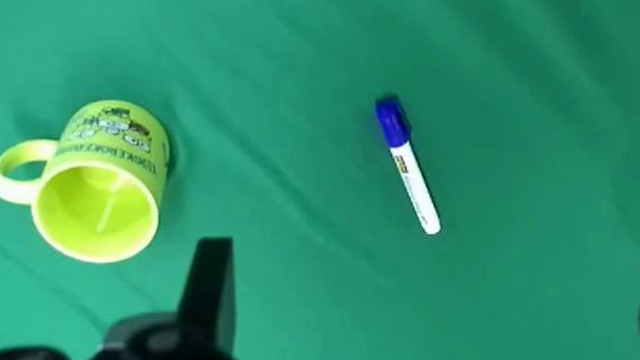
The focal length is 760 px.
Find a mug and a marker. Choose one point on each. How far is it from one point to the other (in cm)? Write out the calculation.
Mug: at (95, 193), depth ~ 61.1 cm
Marker: at (391, 114), depth ~ 59.3 cm
Offset in the image plane ~ 24.3 cm
Depth offset = 61.1 - 59.3 = 1.8 cm
Total distance = sqrt(offset in the image plane**2 + depth offset**2) = sqrt(24.3**2 + 1.8**2) = 24.4 cm
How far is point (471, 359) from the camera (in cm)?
77.0
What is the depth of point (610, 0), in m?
0.567
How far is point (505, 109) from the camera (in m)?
0.611
